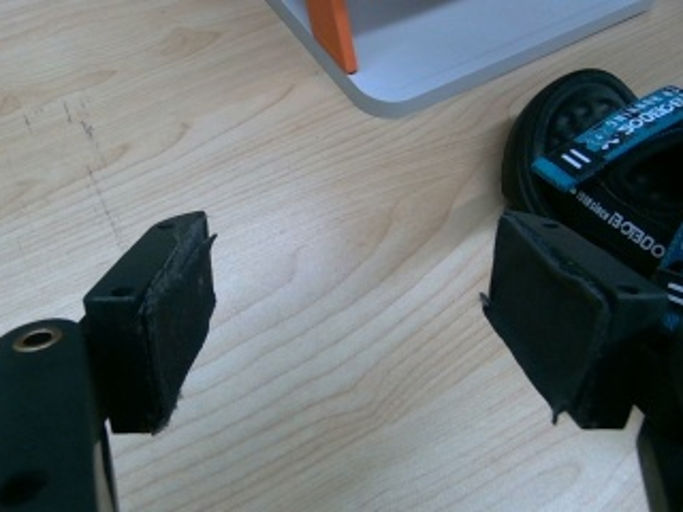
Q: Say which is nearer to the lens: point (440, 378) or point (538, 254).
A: Point (538, 254)
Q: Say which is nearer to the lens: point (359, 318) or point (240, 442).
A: Point (240, 442)
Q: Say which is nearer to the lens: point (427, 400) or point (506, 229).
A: Point (506, 229)
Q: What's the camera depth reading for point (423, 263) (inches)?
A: 8 inches
